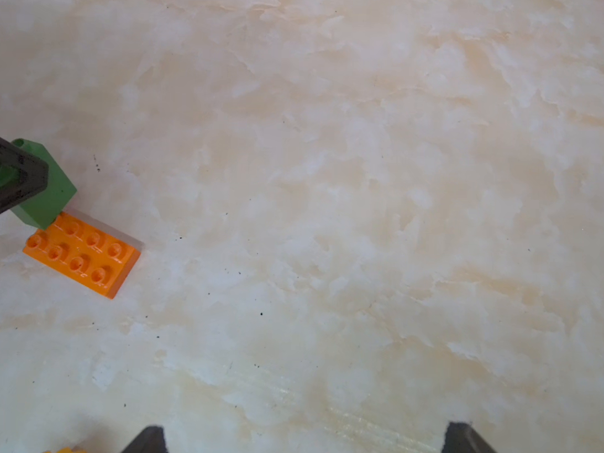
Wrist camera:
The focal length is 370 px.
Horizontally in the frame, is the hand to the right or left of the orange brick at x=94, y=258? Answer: right
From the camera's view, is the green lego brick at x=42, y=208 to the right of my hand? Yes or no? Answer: no
